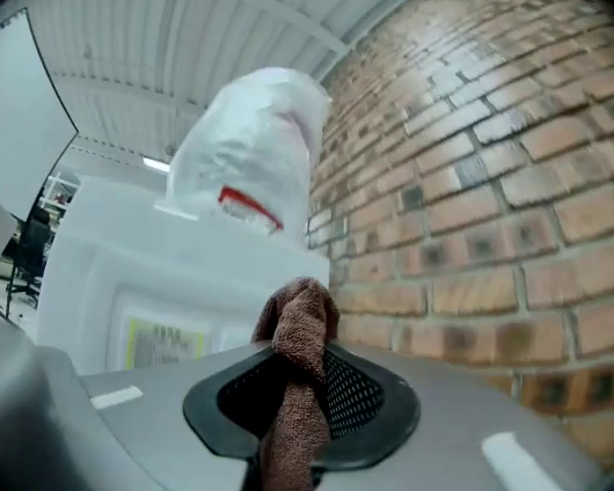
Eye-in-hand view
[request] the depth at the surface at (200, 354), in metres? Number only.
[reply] 0.114
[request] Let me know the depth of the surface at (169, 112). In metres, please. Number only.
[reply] 1.747
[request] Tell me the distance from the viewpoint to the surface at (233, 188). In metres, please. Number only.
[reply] 0.207
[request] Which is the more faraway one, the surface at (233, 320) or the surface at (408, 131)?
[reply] surface at (408, 131)
